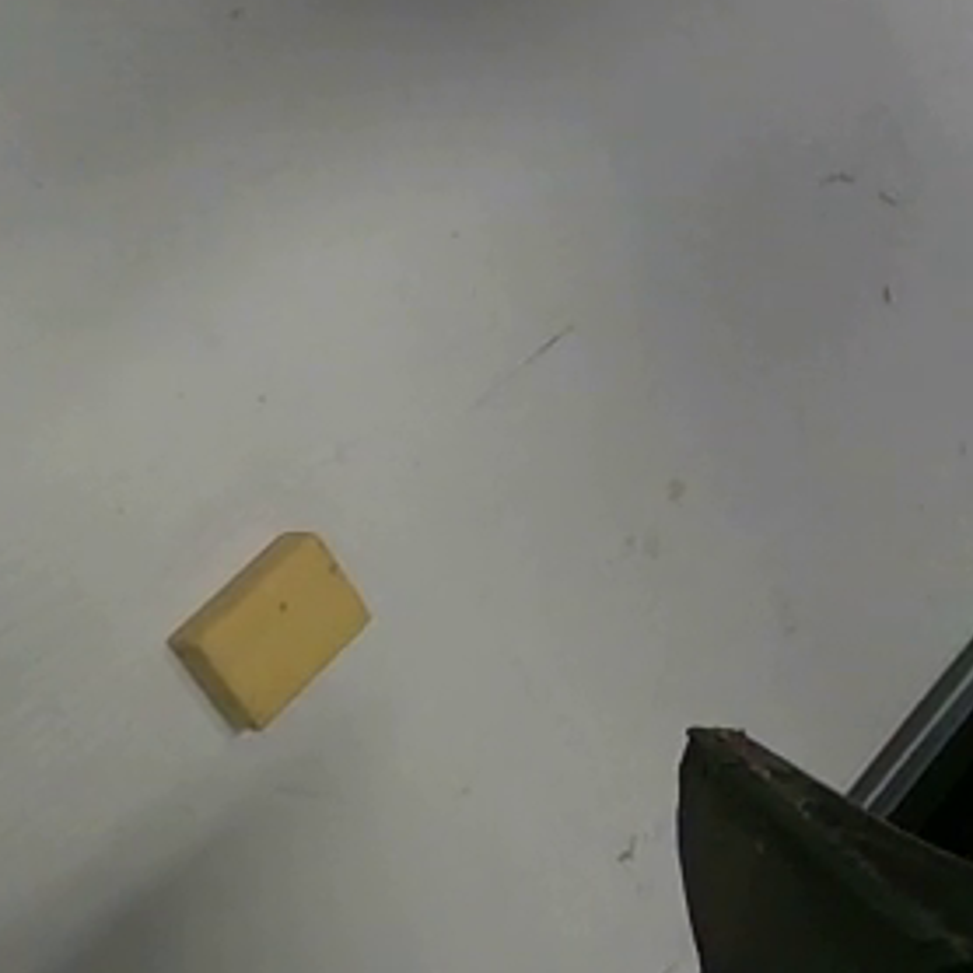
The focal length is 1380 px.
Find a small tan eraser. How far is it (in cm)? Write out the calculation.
Position in the image: (281, 621)
Edges: (206, 691), (338, 570)
Apparent size = √((338 - 206)² + (691 - 570)²) = 179 px
Actual size ≈ 3.3 cm
Distance from the camera = focal length · actual size / apparent size = 1380 · 3.3 / 179 = 25.4 cm
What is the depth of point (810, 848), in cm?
10.8
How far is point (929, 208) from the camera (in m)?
0.385
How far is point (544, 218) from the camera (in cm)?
30.2
